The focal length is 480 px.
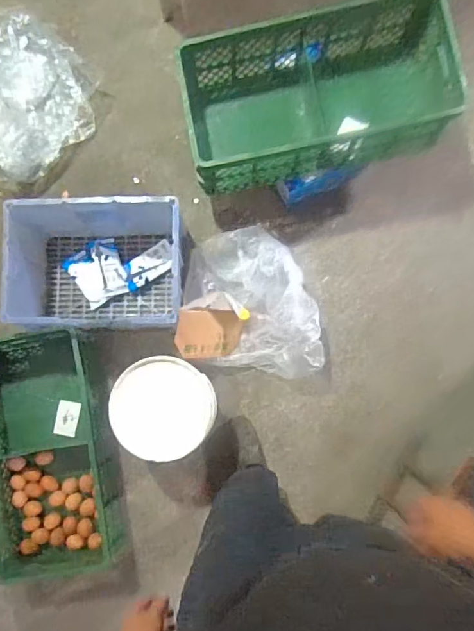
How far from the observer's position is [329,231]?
56.29 inches

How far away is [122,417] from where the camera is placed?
106.6 cm

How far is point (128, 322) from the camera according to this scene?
127.9 cm

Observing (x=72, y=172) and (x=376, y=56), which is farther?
(x=72, y=172)

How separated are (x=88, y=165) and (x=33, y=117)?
0.192 meters

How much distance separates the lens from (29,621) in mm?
1168

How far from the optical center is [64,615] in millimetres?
1193

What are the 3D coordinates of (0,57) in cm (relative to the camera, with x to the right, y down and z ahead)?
(-66.4, -71.5, 135.0)

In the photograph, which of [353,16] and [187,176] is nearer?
[353,16]

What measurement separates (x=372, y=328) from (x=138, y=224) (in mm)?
707

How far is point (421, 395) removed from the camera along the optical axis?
4.456 ft

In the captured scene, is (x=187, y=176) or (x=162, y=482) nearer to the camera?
(x=162, y=482)

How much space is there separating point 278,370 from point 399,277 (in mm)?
427

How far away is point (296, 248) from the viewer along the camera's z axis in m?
1.430

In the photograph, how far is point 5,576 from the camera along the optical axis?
1.149 metres

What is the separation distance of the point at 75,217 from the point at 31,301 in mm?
258

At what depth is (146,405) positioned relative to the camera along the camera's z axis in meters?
1.077

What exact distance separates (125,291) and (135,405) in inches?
14.93

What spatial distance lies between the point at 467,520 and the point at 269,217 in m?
0.961

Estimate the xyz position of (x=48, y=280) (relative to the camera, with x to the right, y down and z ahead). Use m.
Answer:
(-0.525, -0.095, 1.296)

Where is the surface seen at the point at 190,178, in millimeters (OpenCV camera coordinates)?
(-137, -385, 1399)
